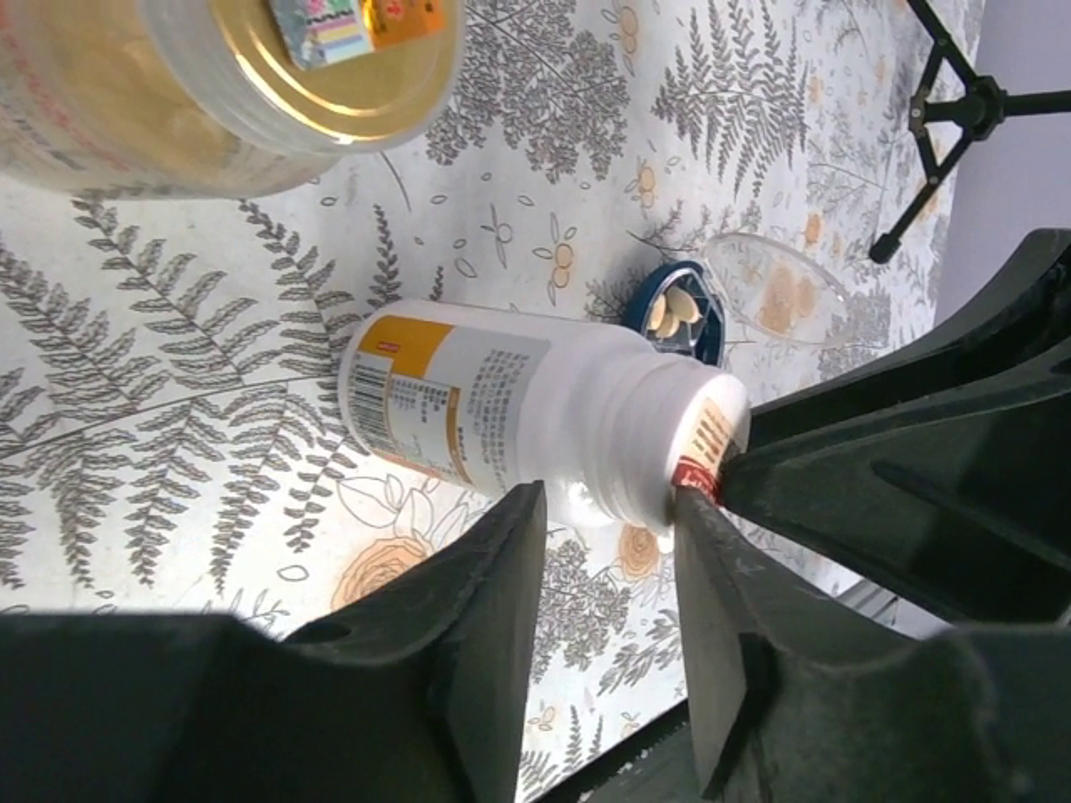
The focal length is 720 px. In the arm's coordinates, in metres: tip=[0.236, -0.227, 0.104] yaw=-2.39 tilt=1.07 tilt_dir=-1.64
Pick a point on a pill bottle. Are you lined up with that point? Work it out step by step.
Pill bottle: at (501, 400)
Spot straight below the gripper: (577, 491)
Gap right in the image ≈ -0.001 m
Gap up in the image ≈ 0.018 m
Image right, in the arm's axes = (cos(yaw), sin(yaw)) = (cos(-2.39), sin(-2.39)) = (-0.731, -0.683)
Image up, in the arm's axes = (-sin(yaw), cos(yaw)) = (0.683, -0.731)
Move = gap right × image right + gap up × image up = -0.001 × (-0.731, -0.683) + 0.018 × (0.683, -0.731) = (0.013, -0.012) m
Goal = tip + move = (0.236, -0.227) + (0.013, -0.012) = (0.249, -0.239) m
Length of the move = √(0.013² + (-0.012)²) = 0.018 m
Lined up (within 0.02 m)? 0.018 < 0.02, so yes
